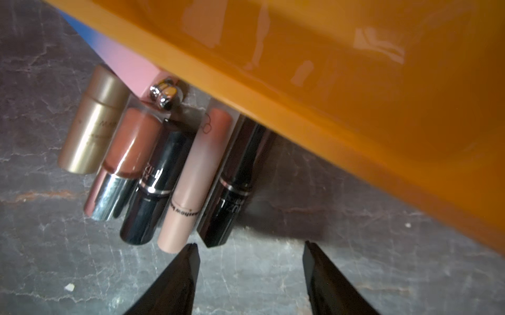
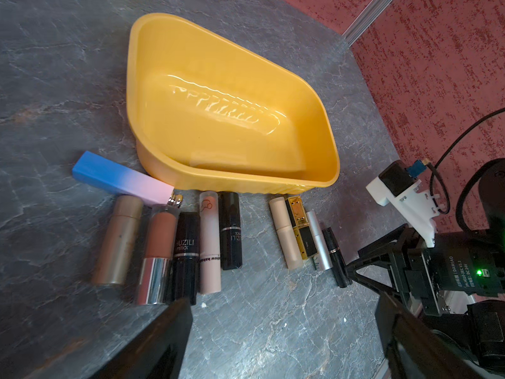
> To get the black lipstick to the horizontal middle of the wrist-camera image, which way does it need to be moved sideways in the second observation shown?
left
